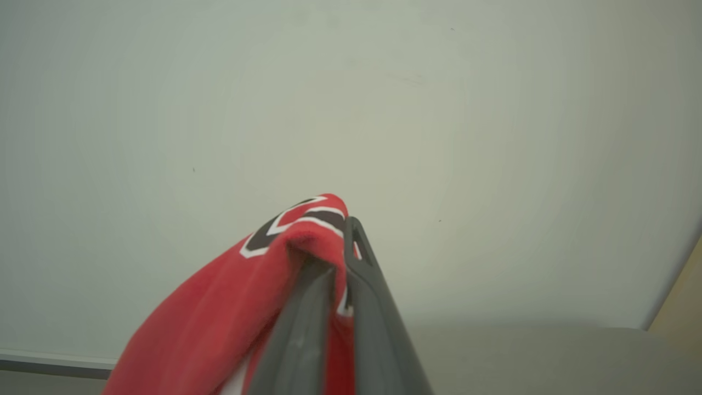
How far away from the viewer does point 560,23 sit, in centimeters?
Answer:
41.4 centimeters
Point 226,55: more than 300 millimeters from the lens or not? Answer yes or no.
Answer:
yes
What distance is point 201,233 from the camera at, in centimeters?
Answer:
52.5 centimeters
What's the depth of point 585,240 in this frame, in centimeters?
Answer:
53.9 centimeters
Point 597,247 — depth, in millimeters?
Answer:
544 millimeters
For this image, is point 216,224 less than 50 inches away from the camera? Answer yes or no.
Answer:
yes
